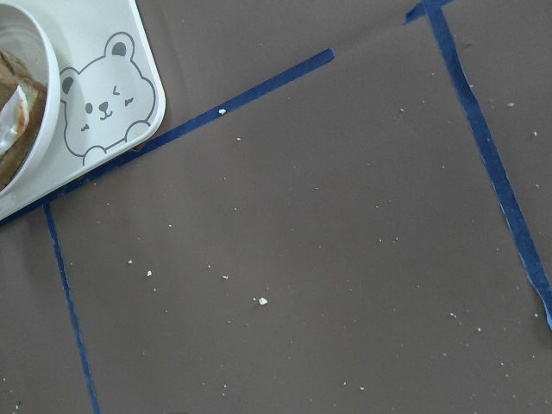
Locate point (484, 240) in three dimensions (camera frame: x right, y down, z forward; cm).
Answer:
(13.5, 2.3, 26.0)

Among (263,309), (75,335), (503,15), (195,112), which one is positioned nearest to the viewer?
(503,15)

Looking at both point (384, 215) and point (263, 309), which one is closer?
point (384, 215)

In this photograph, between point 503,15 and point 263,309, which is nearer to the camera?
point 503,15

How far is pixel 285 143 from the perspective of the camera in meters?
0.31

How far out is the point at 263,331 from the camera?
1.052ft

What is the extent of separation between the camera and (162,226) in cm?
35.8

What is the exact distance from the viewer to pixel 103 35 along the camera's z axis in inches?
14.98

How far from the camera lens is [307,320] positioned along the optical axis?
1.006 ft

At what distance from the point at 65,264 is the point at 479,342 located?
0.38 m

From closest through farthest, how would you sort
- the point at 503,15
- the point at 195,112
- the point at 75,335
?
the point at 503,15 → the point at 195,112 → the point at 75,335

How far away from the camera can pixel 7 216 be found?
435mm

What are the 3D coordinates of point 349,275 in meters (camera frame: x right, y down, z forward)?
(0.054, 0.052, 0.294)

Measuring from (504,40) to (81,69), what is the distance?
366mm

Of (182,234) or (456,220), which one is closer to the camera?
(456,220)

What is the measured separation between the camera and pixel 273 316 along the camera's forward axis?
317 millimetres

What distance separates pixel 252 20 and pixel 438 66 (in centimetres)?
15.1

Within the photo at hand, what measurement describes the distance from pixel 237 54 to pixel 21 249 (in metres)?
0.31

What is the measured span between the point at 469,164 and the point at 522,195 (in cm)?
3.7

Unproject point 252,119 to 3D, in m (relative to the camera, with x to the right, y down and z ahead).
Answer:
(-0.020, -0.070, 0.324)

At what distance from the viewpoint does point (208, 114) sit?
1.113ft

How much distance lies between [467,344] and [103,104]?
36.7cm

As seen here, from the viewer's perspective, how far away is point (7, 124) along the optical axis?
0.36m
